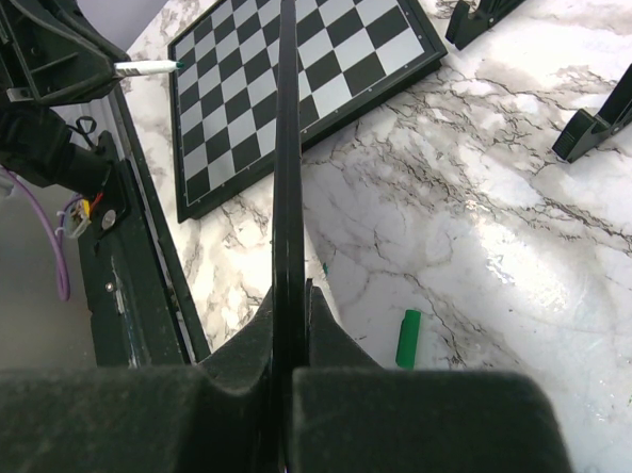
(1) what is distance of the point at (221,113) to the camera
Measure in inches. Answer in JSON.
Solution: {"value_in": 18.9}
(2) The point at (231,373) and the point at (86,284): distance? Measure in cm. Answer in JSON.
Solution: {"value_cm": 56.5}
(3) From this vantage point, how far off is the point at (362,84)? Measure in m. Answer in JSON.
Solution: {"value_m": 0.377}
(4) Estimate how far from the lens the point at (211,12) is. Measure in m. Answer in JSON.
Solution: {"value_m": 0.575}
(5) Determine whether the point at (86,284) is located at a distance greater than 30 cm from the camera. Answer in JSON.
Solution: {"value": true}
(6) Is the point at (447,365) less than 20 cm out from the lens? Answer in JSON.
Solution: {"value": false}
